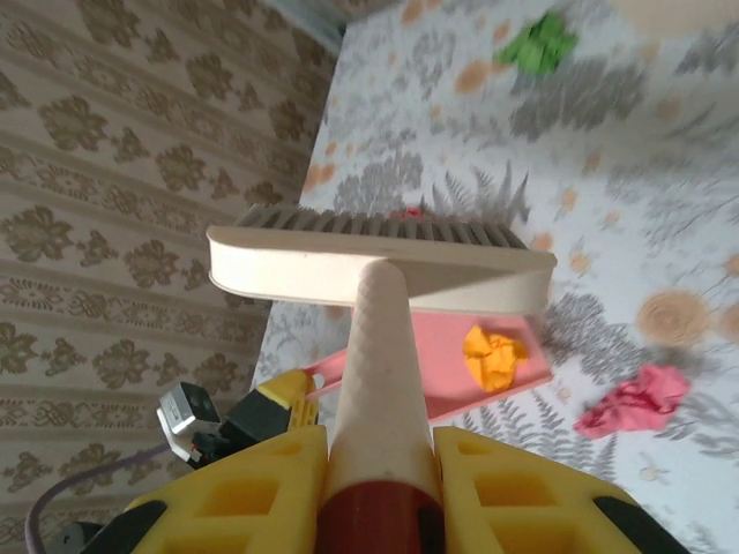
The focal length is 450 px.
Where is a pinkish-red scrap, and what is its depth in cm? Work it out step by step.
Position in the image: (635, 398)
Edges: (603, 437), (681, 374)
Size in the image = sqrt((681 - 603)**2 + (437 - 374)**2) = 100 px
Physical size ~ 6.6 cm
Distance = focal length * physical size / size in the image = 450 * 6.6 / 100 = 29.7 cm
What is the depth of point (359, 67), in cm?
65.8
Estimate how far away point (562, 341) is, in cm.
35.6
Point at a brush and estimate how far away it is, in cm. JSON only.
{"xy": [381, 263], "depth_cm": 18.2}
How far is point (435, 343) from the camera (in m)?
0.378
